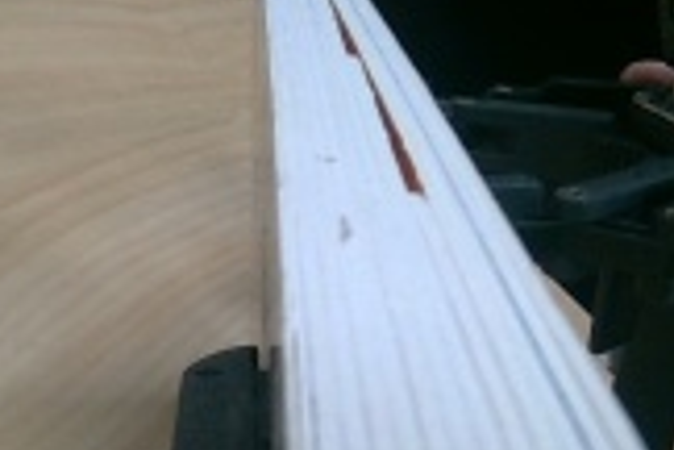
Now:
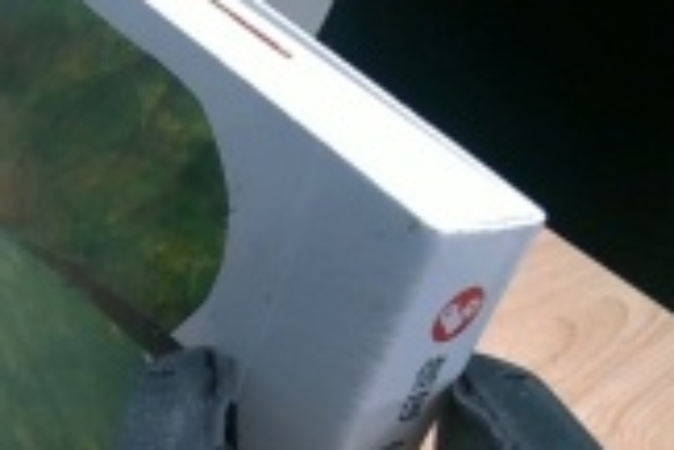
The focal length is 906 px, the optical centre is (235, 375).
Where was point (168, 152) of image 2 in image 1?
out of view
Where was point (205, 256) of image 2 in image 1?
out of view
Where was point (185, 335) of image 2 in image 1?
out of view
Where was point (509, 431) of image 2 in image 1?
on the gripper
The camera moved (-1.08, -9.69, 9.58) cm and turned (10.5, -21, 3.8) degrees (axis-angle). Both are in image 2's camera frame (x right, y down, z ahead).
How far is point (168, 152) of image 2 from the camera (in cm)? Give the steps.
Match in image 1: out of view, so can't triangulate
Estimated depth: about 9.6 cm
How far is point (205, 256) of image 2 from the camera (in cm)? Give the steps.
Match in image 1: out of view, so can't triangulate
Estimated depth: about 9.4 cm
